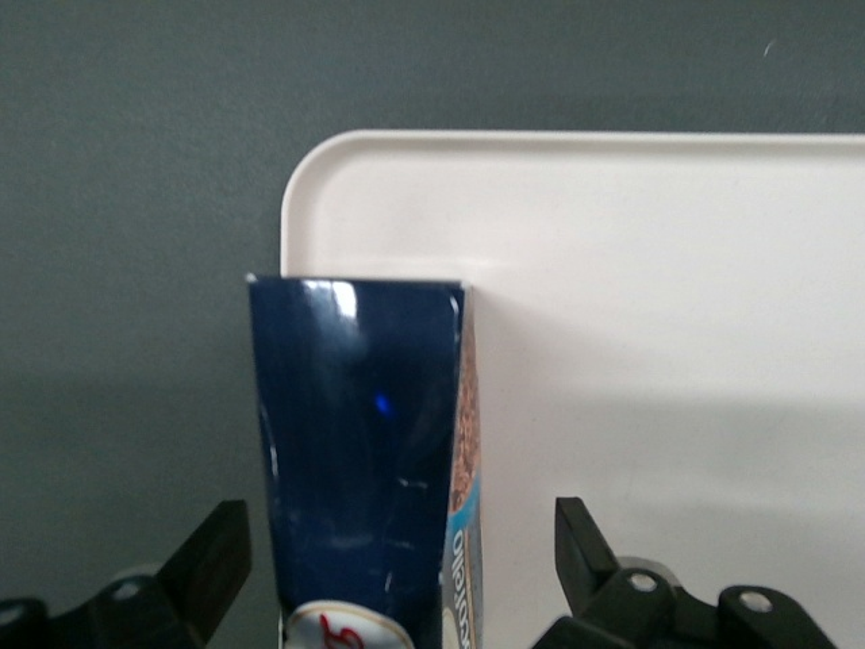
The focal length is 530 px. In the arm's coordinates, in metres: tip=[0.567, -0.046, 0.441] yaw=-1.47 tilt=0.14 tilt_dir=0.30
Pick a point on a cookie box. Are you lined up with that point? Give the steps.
Cookie box: at (361, 446)
Where the gripper would land: (397, 499)
Gap right in the image ≈ -0.007 m
Gap up in the image ≈ 0.023 m
Image right, in the arm's axes = (cos(yaw), sin(yaw)) = (cos(-1.47), sin(-1.47)) = (0.101, -0.995)
Image up, in the arm's axes = (-sin(yaw), cos(yaw)) = (0.995, 0.101)
Move = gap right * image right + gap up * image up = -0.007 * (0.101, -0.995) + 0.023 * (0.995, 0.101) = (0.022, 0.009) m
Goal = tip + move = (0.567, -0.046) + (0.022, 0.009) = (0.589, -0.037) m
Length of the move = sqrt(0.022^2 + 0.009^2) = 0.024 m
Lined up (within 0.02 m)? 0.024 >= 0.02, so no
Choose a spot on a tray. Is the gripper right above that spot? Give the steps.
Tray: at (649, 298)
Where the gripper would land: (397, 499)
Gap right in the image ≈ 0.090 m
Gap up in the image ≈ 0.062 m
Image right, in the arm's axes = (cos(yaw), sin(yaw)) = (cos(-1.47), sin(-1.47)) = (0.101, -0.995)
Image up, in the arm's axes = (-sin(yaw), cos(yaw)) = (0.995, 0.101)
Move = gap right * image right + gap up * image up = 0.090 * (0.101, -0.995) + 0.062 * (0.995, 0.101) = (0.071, -0.083) m
Goal = tip + move = (0.567, -0.046) + (0.071, -0.083) = (0.638, -0.129) m
Length of the move = sqrt(0.071^2 + (-0.083)^2) = 0.109 m
Lined up (within 0.02 m)? 0.109 >= 0.02, so no
